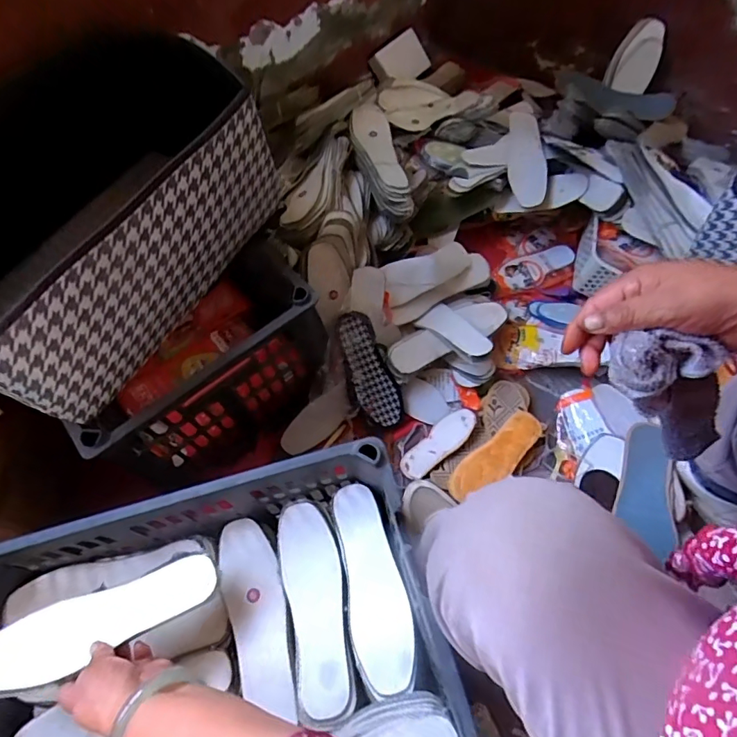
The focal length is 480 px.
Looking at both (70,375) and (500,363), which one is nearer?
(70,375)

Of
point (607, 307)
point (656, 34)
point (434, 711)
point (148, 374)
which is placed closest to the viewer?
point (607, 307)

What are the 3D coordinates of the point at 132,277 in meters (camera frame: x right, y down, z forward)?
(-0.251, -0.097, 0.510)

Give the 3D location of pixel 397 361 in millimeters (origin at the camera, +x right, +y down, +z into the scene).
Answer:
(48, -12, 798)

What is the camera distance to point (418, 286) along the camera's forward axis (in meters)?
0.823

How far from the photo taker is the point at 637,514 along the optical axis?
73.7cm

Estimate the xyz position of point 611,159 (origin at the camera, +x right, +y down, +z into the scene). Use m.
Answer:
(0.461, -0.396, 0.907)

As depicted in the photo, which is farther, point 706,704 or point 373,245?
point 373,245

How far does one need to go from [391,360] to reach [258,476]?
345mm

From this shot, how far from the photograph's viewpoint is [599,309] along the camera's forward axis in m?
0.357

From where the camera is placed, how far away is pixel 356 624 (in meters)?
0.540

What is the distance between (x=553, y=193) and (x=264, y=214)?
0.562m

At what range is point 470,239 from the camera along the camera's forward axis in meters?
1.021

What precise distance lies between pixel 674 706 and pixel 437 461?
54.0cm

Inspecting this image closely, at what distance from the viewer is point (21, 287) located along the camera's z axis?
2.284 ft

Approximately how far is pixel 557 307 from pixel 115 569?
32.38 inches

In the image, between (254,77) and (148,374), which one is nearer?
(148,374)

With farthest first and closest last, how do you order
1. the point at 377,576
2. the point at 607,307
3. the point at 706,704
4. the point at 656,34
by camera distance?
1. the point at 656,34
2. the point at 377,576
3. the point at 607,307
4. the point at 706,704

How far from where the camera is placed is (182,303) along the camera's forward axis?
1.995 feet

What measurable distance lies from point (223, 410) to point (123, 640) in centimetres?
30.8

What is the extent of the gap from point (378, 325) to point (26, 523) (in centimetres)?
56.9

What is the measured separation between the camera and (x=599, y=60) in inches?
42.29

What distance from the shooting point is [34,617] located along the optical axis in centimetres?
47.9
